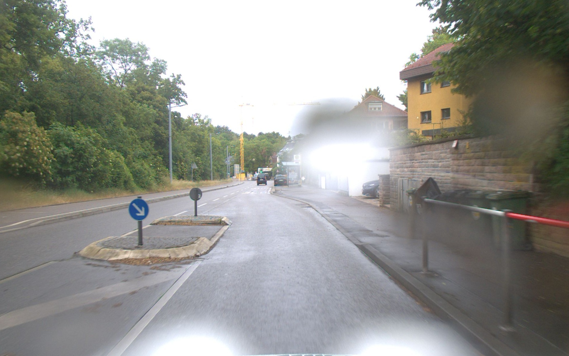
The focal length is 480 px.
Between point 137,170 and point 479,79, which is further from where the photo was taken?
point 137,170

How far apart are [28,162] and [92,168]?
583cm

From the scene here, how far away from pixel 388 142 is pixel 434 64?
64.1 ft

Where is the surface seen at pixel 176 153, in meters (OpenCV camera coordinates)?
(-13.84, -3.04, 62.30)

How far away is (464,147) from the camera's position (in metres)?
12.4

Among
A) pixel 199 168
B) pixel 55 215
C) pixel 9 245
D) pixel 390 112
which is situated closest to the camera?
pixel 9 245

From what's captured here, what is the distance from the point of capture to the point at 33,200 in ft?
70.3

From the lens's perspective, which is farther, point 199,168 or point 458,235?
point 199,168

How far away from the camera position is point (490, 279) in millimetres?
6463

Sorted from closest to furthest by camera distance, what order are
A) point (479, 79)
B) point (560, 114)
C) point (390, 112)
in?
point (560, 114) < point (479, 79) < point (390, 112)

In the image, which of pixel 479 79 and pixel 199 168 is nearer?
pixel 479 79

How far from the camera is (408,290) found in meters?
6.38

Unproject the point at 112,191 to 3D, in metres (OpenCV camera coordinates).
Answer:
(-11.35, 0.85, 32.11)

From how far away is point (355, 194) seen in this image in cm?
3067

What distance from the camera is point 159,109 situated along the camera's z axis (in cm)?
6048

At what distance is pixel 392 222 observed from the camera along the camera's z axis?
1481 cm

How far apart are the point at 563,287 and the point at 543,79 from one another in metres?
3.45

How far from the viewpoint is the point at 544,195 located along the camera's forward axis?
903 cm

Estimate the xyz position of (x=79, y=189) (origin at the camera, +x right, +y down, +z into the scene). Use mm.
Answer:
(-11462, 619, 27217)

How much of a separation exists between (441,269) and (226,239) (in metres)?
5.74

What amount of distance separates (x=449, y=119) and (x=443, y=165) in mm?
28884

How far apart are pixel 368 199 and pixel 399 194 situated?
340 inches

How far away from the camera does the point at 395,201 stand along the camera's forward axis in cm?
1925
